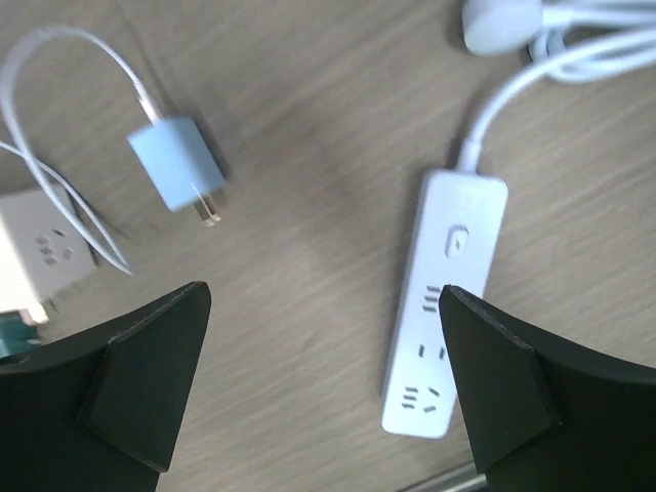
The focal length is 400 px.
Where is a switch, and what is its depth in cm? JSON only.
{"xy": [456, 243], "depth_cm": 22.3}
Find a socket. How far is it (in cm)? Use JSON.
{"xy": [461, 207], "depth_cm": 21.7}
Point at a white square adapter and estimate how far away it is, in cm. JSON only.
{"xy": [46, 256], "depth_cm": 22.6}
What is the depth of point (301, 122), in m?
0.234
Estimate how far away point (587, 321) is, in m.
0.263
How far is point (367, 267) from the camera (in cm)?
25.9
